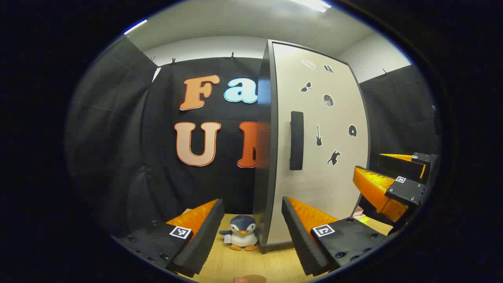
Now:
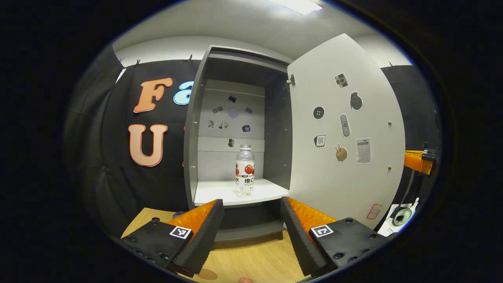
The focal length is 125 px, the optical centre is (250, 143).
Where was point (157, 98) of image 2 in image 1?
[205, 95]
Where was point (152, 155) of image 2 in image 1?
[203, 154]
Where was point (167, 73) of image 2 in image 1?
[212, 71]
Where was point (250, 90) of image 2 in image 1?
hidden
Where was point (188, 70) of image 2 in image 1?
[234, 67]
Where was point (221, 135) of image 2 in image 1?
hidden
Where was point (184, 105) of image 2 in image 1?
[236, 102]
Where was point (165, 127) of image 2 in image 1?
[218, 125]
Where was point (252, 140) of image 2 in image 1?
hidden
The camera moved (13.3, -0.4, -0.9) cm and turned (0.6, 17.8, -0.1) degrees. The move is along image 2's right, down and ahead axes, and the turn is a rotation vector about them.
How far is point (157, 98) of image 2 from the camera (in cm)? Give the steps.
Match in image 1: (205, 95)
Lens distortion: too large to triangulate
Depth by eye ≈ 68.5 cm
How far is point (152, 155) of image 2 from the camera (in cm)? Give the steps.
Match in image 1: (203, 154)
Lens distortion: too large to triangulate
Depth by eye ≈ 66.0 cm
